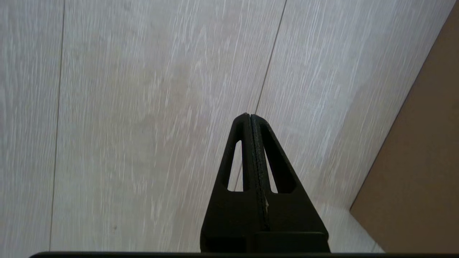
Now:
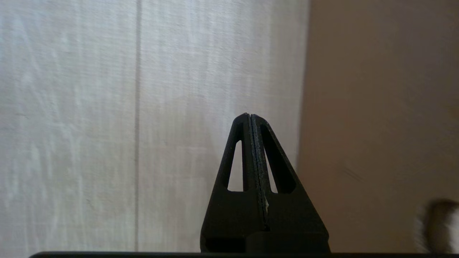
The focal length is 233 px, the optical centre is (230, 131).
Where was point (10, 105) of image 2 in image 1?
[185, 79]
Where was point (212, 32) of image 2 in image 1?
[322, 51]
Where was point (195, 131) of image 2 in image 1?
[294, 117]
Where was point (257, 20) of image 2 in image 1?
[355, 47]
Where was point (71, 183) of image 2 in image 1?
[206, 137]
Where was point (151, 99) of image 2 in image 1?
[271, 90]
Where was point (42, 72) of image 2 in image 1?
[209, 61]
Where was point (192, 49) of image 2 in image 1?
[306, 61]
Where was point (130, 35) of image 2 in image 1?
[269, 45]
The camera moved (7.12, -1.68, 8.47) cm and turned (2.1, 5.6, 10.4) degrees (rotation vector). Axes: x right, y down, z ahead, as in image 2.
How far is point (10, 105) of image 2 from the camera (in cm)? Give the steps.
Match in image 1: (185, 79)
Lens distortion: small
Corrected for the turn = (185, 79) rotated by (-2.1, -5.6, -10.4) degrees = (153, 98)
Disparity in x = 153 - 10 = 143 px
Pixels from centre = 153 - 230 = -77 px
Depth = (focal length · move right - pixels from centre · move ahead) / disparity = (233 · 7.12 - (-77) · 8.47) / 143 = (1658.96 - (-652.19)) / 143 = 2311.15 / 143 = 16.2 cm
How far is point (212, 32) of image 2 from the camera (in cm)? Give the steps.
Match in image 1: (322, 51)
Lens distortion: small
Corrected for the turn = (322, 51) rotated by (-2.1, -5.6, -10.4) degrees = (281, 50)
Disparity in x = 281 - 212 = 69 px
Pixels from centre = 281 - 230 = 51 px
Depth = (focal length · move right - pixels from centre · move ahead) / disparity = (233 · 7.12 - 51 · 8.47) / 69 = (1658.96 - 431.97) / 69 = 1226.99 / 69 = 17.8 cm
